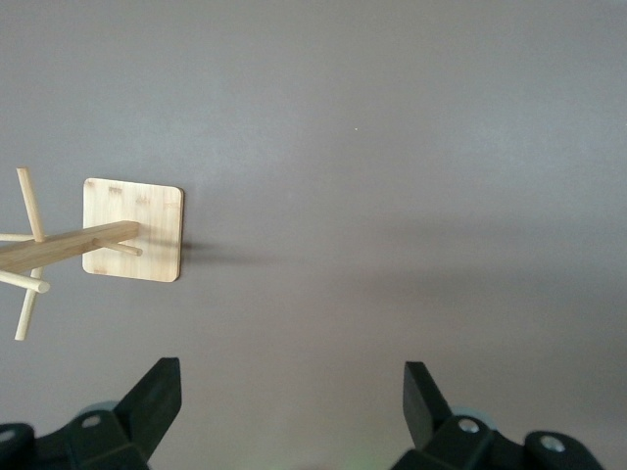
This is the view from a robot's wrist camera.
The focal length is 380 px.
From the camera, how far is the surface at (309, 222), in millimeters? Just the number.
631
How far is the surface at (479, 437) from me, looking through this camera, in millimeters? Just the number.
101
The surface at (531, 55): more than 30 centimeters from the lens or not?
yes
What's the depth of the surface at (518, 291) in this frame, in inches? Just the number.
25.4
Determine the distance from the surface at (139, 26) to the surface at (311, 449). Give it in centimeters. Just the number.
77.5
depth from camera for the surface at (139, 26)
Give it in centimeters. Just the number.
58.7
